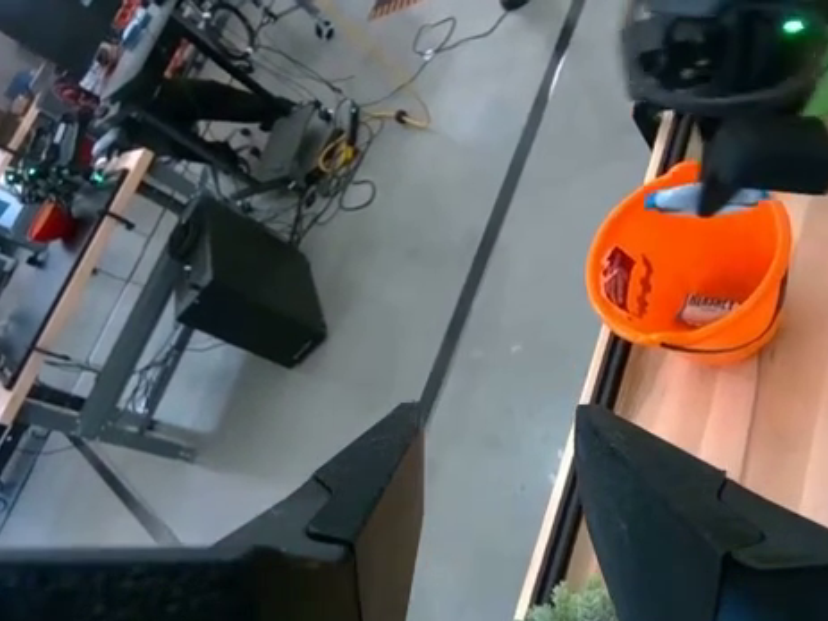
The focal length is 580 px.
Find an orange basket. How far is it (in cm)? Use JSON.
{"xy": [687, 271], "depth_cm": 58.7}
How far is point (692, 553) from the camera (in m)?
0.065
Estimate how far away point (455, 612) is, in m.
1.586
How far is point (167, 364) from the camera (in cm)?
279.5
